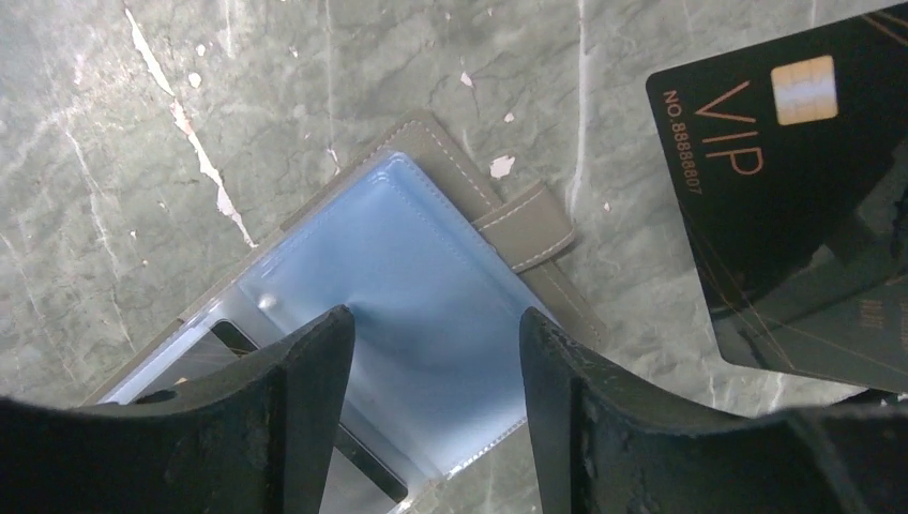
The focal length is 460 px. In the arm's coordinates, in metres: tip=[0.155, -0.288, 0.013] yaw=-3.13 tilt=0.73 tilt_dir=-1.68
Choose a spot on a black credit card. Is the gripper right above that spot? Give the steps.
Black credit card: at (780, 112)
Where the gripper would land: (433, 313)
Error right in the image ≈ 0.060 m
Error up in the image ≈ 0.055 m
Image right, in the arm's axes = (cos(yaw), sin(yaw)) = (cos(-3.13), sin(-3.13)) = (-1.000, -0.012)
Image up, in the arm's axes = (-sin(yaw), cos(yaw)) = (0.012, -1.000)
Move = error right × image right + error up × image up = 0.060 × (-1.000, -0.012) + 0.055 × (0.012, -1.000) = (-0.059, -0.056) m
Target = tip + move = (0.155, -0.288) + (-0.059, -0.056) = (0.096, -0.344) m
Distance to move = √((-0.059)² + (-0.056)²) = 0.081 m
Lined up (within 0.02 m)? 0.081 ≥ 0.02, so no
